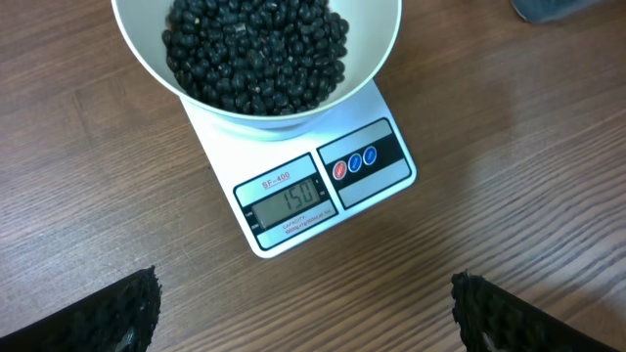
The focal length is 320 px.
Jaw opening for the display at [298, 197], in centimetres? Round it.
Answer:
Around 2 cm, I'd say.
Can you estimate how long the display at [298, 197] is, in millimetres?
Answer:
I'd guess 51 mm.
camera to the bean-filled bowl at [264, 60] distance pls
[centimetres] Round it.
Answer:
It's roughly 23 cm from the lens.
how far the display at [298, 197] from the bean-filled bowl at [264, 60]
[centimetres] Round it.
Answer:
~11 cm
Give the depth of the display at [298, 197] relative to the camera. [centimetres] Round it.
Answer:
Depth: 26 cm.
